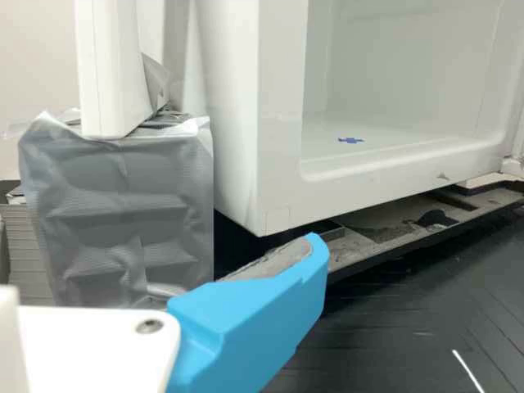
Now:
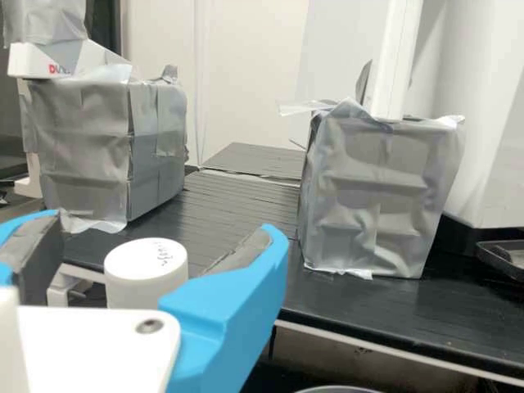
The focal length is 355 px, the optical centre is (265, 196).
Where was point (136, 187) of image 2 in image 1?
out of view
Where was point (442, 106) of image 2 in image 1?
[212, 102]
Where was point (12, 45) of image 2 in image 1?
out of view
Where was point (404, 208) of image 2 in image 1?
[168, 234]
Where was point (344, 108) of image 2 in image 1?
[39, 129]
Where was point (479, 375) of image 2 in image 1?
out of view
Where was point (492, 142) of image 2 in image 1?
[253, 141]
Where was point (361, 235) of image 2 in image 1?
[126, 276]
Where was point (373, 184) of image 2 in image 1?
[121, 215]
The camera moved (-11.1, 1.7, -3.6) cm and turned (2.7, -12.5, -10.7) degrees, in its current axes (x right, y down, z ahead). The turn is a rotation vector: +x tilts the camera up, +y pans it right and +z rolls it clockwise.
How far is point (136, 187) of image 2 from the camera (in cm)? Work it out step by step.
Same point in image 1: out of view, so can't triangulate
Depth by eye ~ 29.9 cm
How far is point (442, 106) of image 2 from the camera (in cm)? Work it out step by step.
Same point in image 1: (212, 102)
Lens distortion: small
Without the rotation = (212, 102) rotated by (-2.7, 12.5, 10.7) degrees = (306, 119)
Parallax in x = 306 - 442 = -136 px
Pixels from centre = 306 - 265 = 41 px
Depth = (focal length * move right - pixels from centre * move ahead) / parallax = (355 * (-11.1) - 41 * (-3.6)) / (-136) = (-3940.5 - (-147.6)) / (-136) = -3792.9 / (-136) = 27.9 cm
